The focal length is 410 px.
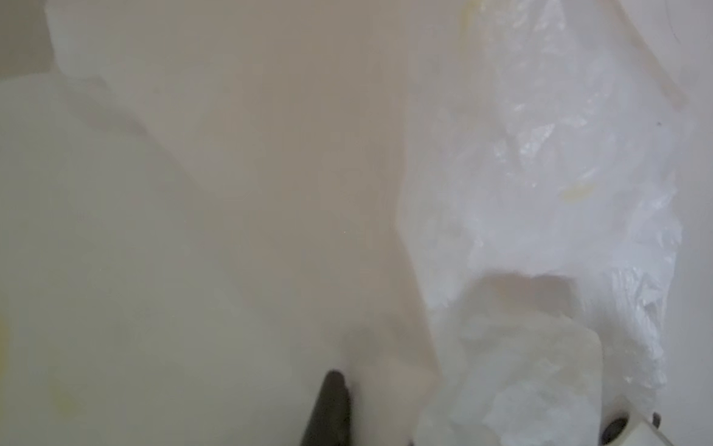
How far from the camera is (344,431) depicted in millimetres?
84

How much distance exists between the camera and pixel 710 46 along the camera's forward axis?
32.3 centimetres

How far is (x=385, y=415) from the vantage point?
0.08 metres

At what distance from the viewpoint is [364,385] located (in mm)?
95

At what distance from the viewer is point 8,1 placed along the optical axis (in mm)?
137
